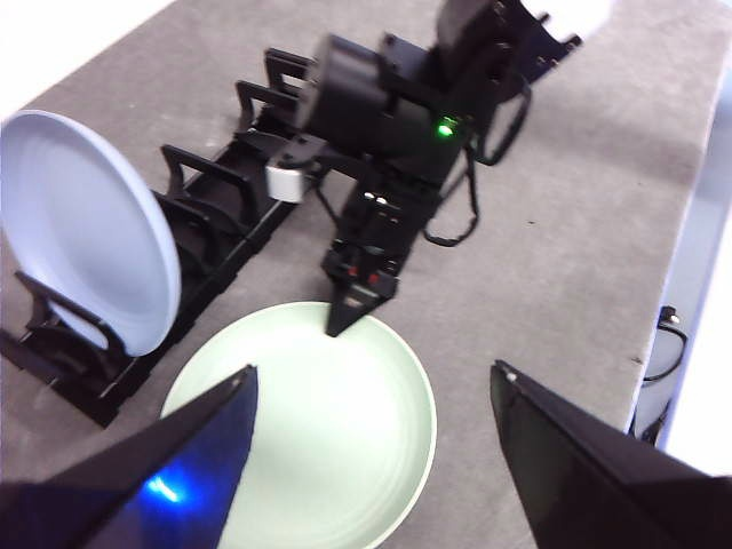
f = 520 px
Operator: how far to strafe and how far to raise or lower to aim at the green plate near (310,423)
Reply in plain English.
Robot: Correction is 50 mm to the left and 178 mm down.
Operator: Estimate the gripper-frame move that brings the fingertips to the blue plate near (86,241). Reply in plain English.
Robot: In the end effector's own frame, reaching the blue plate near (86,241) takes a move of 238 mm to the left, 53 mm down and 298 mm forward.
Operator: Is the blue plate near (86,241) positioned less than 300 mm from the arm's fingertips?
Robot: nope
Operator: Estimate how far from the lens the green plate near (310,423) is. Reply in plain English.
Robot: 404 mm or so.
